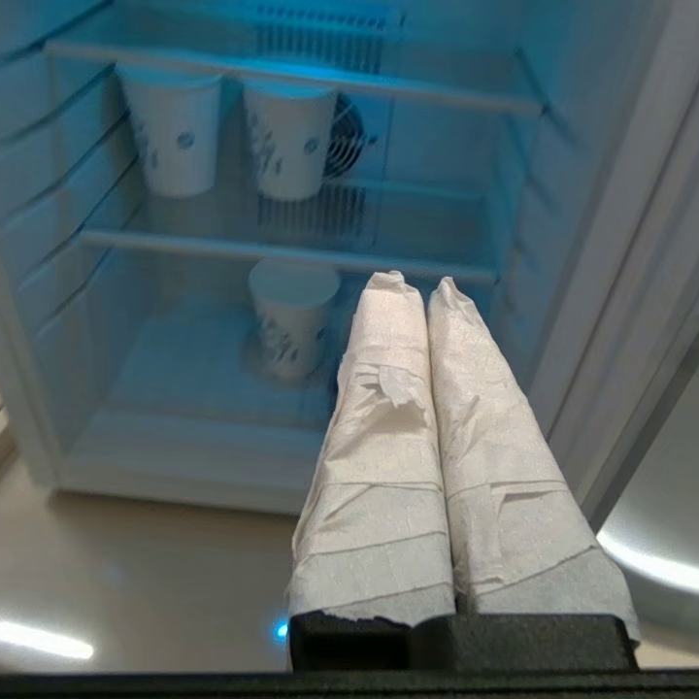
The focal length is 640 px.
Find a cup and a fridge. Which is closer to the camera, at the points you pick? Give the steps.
Cup: pixel (174, 100), depth ~ 43.7 cm
Fridge: pixel (583, 142), depth ~ 30.6 cm
Depths: 30.6 < 43.7
Closer: fridge
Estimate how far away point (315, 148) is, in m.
0.48
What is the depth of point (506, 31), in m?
0.45
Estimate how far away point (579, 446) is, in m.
0.33
